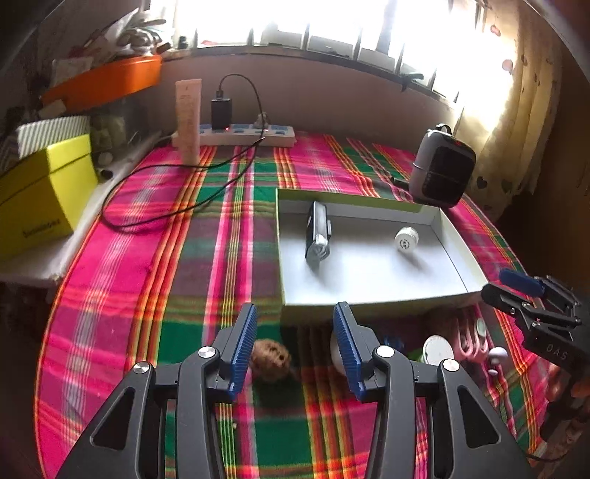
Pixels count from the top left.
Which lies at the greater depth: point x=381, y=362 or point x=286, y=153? Point x=286, y=153.
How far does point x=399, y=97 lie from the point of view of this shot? About 50.3 centimeters.
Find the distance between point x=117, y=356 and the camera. About 12.8 centimeters.
